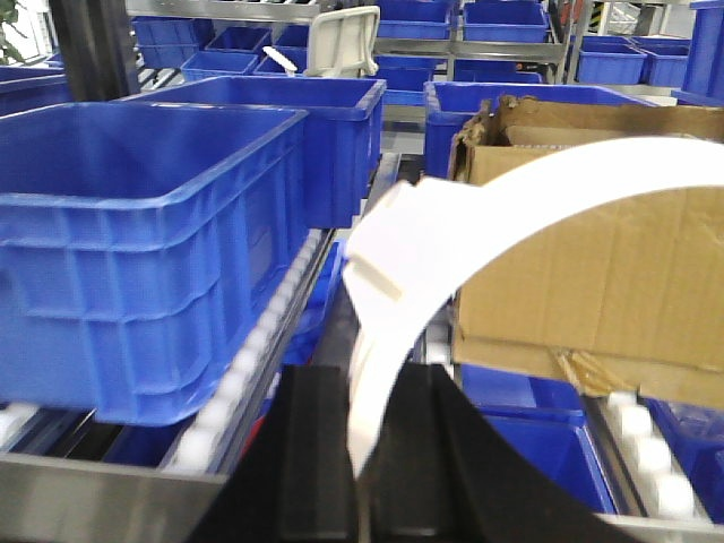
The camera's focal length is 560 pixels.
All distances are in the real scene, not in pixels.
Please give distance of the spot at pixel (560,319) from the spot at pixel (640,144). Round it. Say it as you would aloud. fourteen inches
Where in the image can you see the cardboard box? (611,295)
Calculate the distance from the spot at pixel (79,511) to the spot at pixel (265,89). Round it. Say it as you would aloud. thirty-nine inches
